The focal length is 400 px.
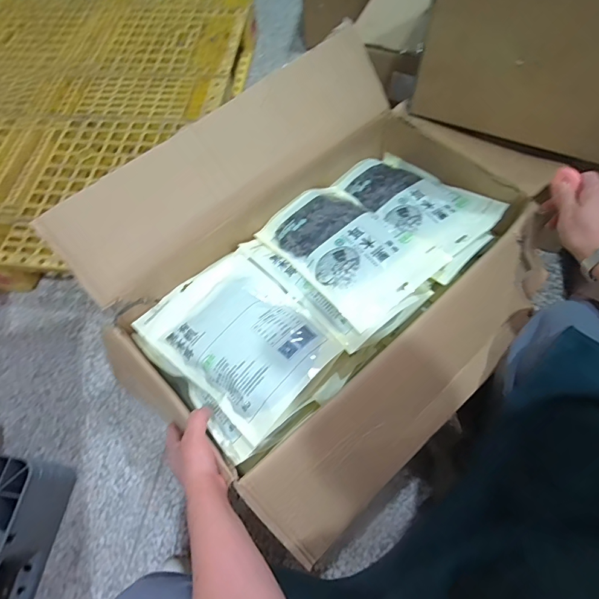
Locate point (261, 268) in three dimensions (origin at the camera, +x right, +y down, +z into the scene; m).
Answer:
(-0.062, -0.051, 0.655)

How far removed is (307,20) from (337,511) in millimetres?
1672

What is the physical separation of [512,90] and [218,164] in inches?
19.48

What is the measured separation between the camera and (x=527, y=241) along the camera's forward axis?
606 mm

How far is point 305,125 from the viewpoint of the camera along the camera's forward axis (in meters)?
0.693

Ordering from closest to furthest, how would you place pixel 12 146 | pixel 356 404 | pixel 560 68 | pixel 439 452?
1. pixel 356 404
2. pixel 560 68
3. pixel 439 452
4. pixel 12 146

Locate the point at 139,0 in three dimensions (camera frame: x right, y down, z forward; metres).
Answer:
(-0.597, -1.119, 1.507)

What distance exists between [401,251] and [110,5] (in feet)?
5.237

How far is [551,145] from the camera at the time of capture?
2.301ft

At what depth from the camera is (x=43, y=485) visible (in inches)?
29.81

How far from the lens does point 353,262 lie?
617 mm

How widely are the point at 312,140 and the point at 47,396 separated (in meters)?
0.838

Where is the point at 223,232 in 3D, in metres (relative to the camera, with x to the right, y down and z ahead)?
(-0.128, -0.112, 0.679)

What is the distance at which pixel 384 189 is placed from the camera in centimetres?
73.5

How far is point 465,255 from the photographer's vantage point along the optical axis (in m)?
0.653

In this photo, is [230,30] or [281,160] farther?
[230,30]

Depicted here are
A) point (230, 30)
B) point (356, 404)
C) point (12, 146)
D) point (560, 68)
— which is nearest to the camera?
point (356, 404)

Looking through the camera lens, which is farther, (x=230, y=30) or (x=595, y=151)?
(x=230, y=30)

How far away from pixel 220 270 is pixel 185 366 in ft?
0.543

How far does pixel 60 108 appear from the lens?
1222 mm

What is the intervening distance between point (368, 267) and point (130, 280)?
1.179ft

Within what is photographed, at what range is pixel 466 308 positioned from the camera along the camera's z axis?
1.955ft

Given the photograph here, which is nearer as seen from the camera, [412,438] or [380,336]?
[412,438]
